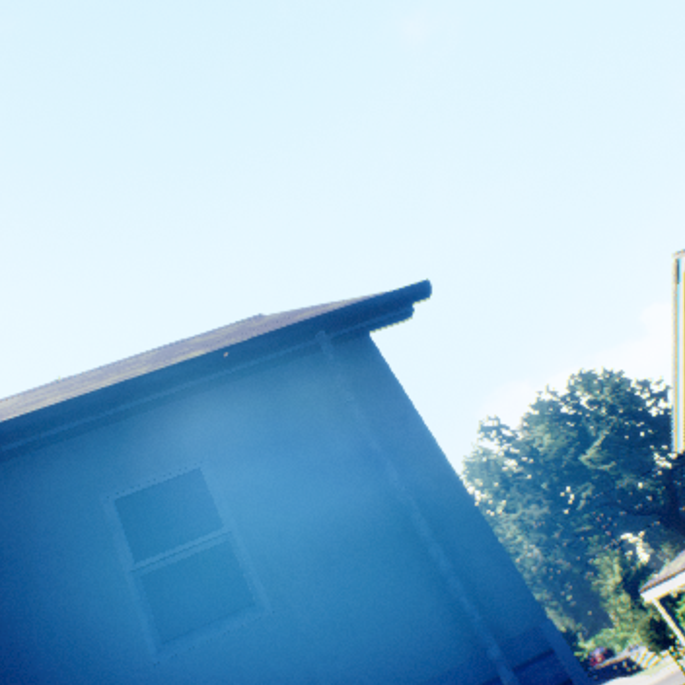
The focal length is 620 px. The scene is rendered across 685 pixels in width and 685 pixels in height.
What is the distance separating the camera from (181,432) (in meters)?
5.82

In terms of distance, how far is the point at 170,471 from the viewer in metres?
5.54

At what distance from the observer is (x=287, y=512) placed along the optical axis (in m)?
5.43

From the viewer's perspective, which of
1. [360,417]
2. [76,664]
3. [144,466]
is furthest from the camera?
[360,417]

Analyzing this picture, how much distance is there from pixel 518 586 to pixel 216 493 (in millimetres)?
2755

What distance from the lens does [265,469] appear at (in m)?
5.67

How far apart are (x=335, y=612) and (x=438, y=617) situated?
2.82 feet

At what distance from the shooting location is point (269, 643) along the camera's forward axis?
4.73m

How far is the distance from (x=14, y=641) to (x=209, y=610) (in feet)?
33.3

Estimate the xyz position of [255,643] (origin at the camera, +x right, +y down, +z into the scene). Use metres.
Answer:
(-0.71, 2.45, 4.72)

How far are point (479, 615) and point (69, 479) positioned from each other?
3791mm

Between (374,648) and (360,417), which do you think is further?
(360,417)

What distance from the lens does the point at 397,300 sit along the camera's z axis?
6560mm

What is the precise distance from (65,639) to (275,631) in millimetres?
1701

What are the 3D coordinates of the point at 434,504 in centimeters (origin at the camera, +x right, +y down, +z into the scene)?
(83, 152, 563)

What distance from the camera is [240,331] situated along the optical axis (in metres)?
9.02

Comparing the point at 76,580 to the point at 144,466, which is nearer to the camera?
the point at 76,580

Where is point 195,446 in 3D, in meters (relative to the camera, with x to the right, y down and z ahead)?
(-1.41, 1.02, 5.74)

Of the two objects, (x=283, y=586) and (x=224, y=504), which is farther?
(x=224, y=504)

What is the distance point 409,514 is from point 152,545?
375 inches

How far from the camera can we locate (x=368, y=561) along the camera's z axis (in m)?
5.24

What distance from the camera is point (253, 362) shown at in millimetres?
6197

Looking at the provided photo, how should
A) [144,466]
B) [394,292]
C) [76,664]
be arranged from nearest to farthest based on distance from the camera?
[76,664] < [144,466] < [394,292]
